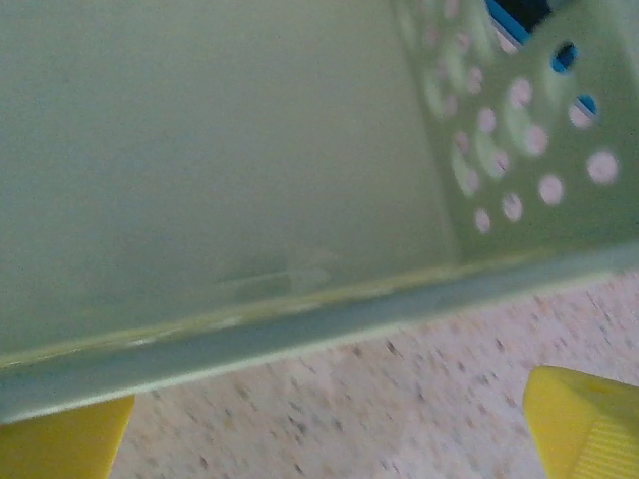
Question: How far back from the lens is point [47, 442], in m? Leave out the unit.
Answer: 0.068

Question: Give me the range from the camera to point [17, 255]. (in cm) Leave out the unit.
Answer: 13.1

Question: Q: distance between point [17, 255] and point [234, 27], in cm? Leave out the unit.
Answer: 11.8

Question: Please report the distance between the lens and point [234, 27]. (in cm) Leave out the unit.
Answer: 16.2

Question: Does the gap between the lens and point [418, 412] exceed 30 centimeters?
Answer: No.

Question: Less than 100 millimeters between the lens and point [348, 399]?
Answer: No.

